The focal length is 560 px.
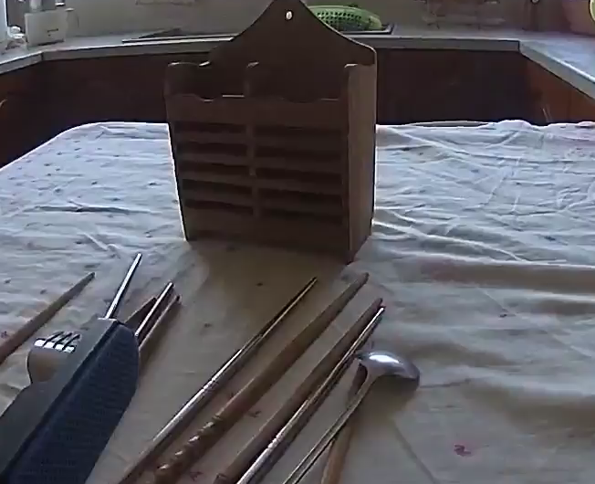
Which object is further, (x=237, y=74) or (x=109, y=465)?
(x=237, y=74)

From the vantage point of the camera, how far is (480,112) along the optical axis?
1408mm

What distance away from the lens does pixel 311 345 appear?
1.050ft

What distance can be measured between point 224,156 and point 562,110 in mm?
817

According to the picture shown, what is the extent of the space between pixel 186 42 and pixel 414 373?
1.379 metres

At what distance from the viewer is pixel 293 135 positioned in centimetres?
38.7

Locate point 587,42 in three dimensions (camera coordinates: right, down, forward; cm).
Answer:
(77.5, -52.3, 129.7)

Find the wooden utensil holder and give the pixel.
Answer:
(271,137)

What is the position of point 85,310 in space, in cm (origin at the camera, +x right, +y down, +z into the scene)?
(-14.2, 4.9, 35.8)

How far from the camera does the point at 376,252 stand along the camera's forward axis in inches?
16.45

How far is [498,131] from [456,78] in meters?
0.771

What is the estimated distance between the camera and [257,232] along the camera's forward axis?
43.5cm

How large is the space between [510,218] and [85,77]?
1.464 metres

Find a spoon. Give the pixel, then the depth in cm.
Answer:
[383,365], 28.6 cm

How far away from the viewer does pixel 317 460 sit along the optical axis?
0.787 ft

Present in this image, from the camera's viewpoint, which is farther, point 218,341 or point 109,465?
point 218,341

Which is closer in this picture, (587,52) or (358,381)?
(358,381)

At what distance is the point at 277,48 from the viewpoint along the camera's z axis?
423mm

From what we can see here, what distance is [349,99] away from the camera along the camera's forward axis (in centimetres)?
36.1
